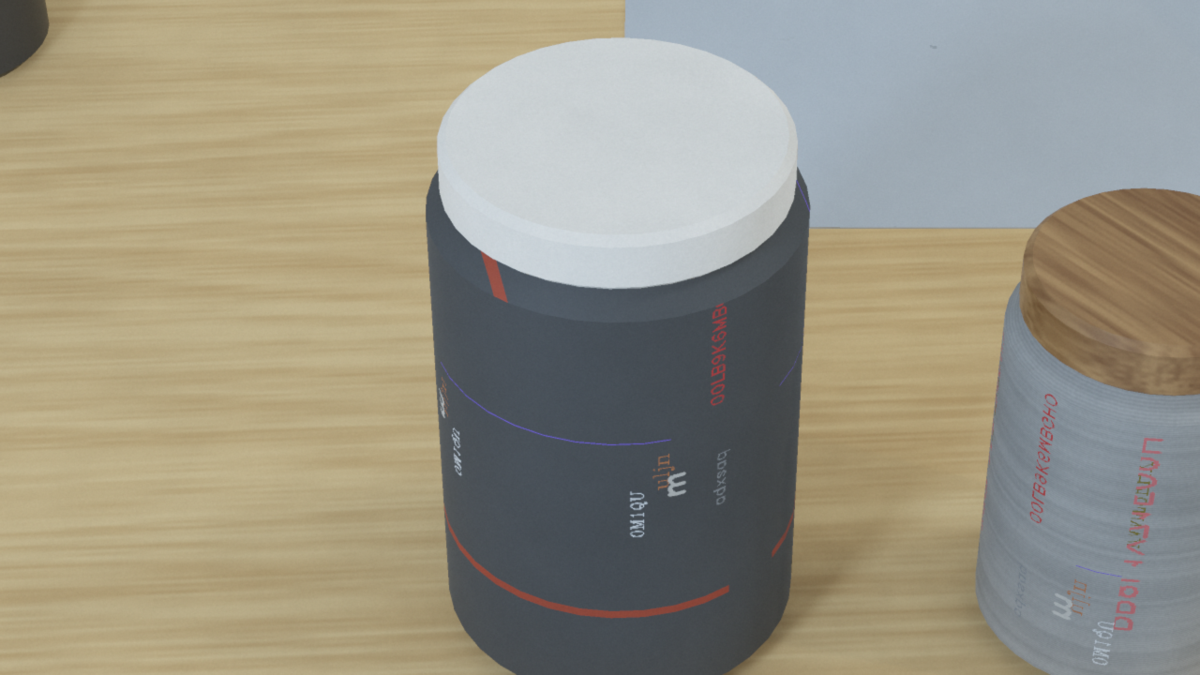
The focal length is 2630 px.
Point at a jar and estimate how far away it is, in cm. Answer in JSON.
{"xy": [618, 357], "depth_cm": 58.6}
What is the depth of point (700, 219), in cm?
57.5
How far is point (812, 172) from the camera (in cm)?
83.8
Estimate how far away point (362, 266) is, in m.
0.803
